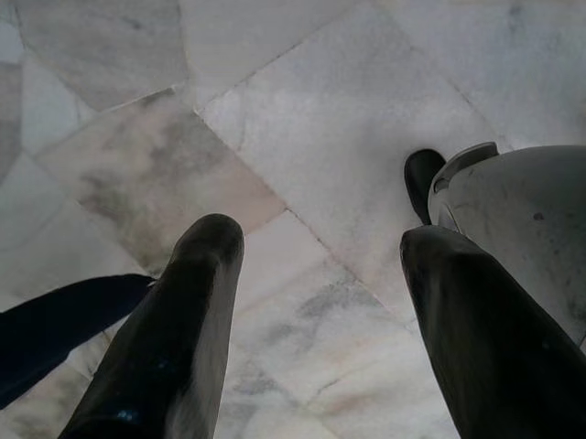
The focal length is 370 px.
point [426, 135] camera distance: 57.3 centimeters
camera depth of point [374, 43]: 55.1 centimeters
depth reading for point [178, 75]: 60.6 centimeters
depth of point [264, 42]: 57.3 centimeters
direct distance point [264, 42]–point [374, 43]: 16.6 centimeters
